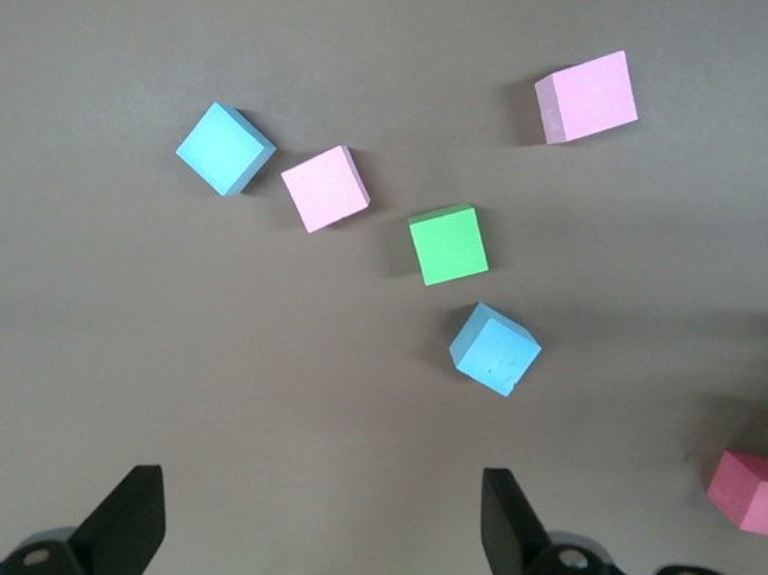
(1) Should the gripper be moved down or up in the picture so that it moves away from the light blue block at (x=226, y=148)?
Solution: down
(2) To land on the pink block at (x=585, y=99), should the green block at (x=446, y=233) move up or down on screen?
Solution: up
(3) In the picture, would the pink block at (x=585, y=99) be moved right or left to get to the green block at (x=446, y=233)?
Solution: left
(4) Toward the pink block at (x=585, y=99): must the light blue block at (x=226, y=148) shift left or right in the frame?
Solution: right
